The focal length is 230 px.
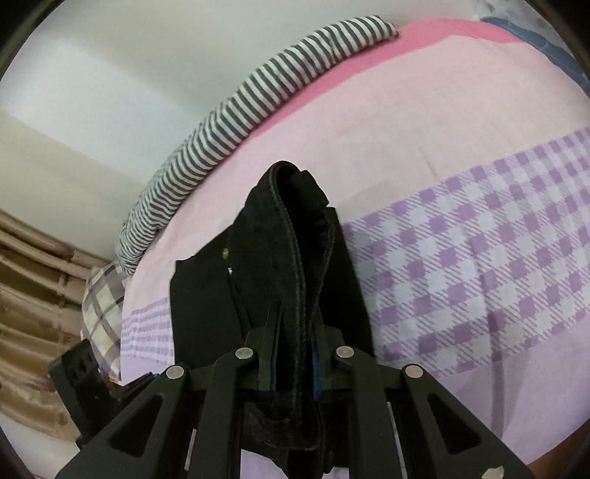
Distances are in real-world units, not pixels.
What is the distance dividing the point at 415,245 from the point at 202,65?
21.25 inches

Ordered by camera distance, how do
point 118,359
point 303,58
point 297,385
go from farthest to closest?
point 118,359 → point 303,58 → point 297,385

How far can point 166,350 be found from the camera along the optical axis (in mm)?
335

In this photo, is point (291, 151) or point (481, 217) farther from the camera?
point (291, 151)

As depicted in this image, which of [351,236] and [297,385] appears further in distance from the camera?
[351,236]

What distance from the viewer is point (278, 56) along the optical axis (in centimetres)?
30.1

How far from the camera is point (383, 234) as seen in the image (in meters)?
0.17

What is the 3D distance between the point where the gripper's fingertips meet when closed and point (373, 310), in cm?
6.1

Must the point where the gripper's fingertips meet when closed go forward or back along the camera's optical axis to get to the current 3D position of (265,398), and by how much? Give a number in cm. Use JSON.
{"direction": "back", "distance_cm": 6.8}

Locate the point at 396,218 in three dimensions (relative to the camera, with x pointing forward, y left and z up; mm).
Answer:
(165, -81, 26)

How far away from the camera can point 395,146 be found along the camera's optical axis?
0.19 meters

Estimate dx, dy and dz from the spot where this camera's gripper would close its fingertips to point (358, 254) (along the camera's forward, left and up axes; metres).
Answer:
(0.047, -0.050, 0.034)

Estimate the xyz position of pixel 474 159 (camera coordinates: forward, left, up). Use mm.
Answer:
(132, -148, 76)

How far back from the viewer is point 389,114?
20.3 centimetres

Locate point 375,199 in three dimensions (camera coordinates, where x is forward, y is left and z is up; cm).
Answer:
(18.3, -7.0, 4.5)

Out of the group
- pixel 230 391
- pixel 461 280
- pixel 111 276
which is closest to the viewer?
pixel 230 391

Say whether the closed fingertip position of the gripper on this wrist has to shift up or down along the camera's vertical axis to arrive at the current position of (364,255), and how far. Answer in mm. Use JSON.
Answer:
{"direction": "up", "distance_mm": 33}

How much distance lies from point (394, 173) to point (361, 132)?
7.6 cm

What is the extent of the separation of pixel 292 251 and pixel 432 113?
0.21 meters

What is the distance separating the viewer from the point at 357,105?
23.8 centimetres

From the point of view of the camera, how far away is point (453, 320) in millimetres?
115

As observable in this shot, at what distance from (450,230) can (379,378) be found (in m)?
0.12

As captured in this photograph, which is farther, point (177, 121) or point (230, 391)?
point (177, 121)

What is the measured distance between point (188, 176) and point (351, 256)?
39.6 centimetres

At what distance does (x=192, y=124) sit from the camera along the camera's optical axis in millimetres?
473

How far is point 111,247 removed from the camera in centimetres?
84.6

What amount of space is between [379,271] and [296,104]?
0.32 meters
